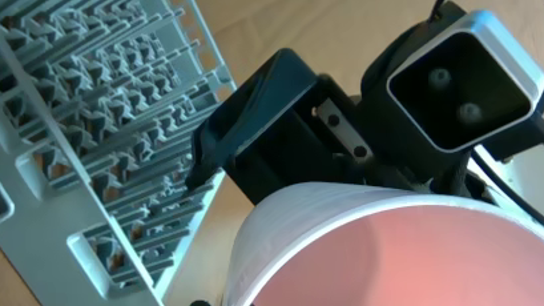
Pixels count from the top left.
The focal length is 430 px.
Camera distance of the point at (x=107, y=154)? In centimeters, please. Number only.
45.7
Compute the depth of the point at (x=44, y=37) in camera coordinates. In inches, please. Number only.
17.1
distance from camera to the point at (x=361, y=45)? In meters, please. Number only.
0.822
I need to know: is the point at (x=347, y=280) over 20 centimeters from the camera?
no
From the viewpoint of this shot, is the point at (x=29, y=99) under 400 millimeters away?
yes
